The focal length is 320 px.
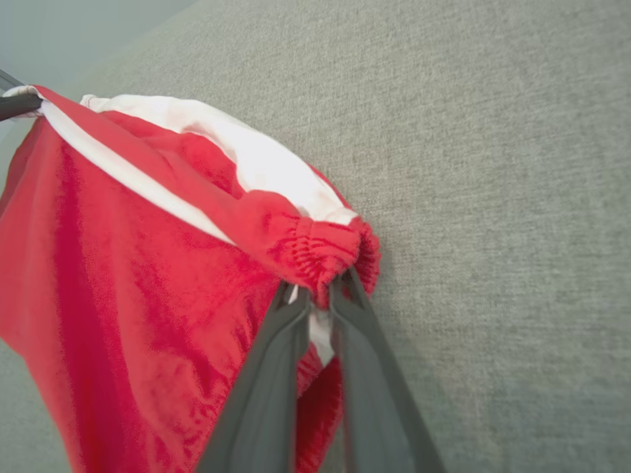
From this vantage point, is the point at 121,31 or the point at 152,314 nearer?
the point at 152,314

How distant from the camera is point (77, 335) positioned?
0.163 metres

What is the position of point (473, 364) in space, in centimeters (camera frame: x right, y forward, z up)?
(4.7, 9.7, -3.8)

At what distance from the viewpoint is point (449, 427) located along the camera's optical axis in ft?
0.312

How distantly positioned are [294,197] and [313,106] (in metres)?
0.061

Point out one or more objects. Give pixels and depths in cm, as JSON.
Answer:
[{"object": "garment", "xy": [104, 315], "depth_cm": 16.8}]

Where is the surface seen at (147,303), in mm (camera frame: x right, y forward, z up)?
(-80, 151, -32)

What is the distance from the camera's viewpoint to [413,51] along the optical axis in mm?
145

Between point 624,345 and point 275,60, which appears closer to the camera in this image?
point 624,345

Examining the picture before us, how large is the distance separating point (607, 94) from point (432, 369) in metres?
0.107

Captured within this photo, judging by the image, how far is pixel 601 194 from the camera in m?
0.097

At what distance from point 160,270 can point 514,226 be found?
150 mm

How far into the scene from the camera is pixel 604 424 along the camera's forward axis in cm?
8.1

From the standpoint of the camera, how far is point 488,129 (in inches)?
4.65

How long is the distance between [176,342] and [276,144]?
0.097 metres

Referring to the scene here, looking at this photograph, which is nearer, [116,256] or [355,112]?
[355,112]

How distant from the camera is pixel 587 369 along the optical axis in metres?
0.086

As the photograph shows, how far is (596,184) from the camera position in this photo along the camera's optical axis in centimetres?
9.8
